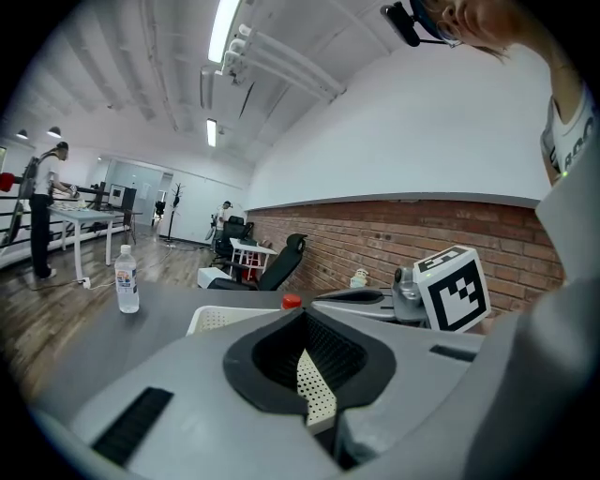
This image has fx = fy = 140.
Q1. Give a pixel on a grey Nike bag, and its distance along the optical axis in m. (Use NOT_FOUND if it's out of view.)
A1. NOT_FOUND

